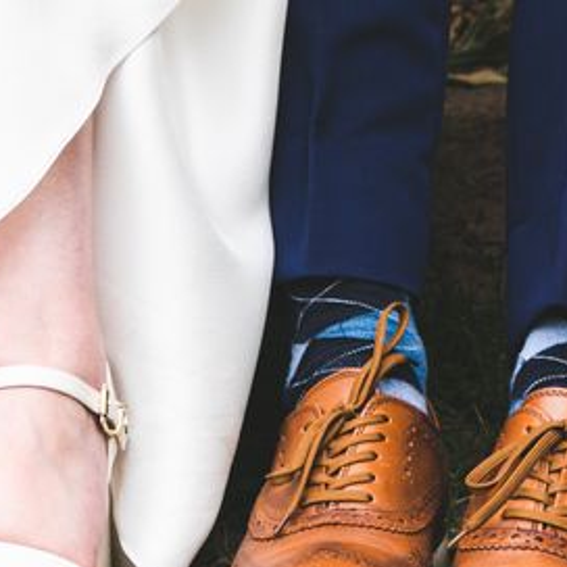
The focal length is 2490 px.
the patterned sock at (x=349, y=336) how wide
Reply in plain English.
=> About 0.08 meters across.
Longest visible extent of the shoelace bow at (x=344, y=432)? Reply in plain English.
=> I'd guess 0.13 meters.
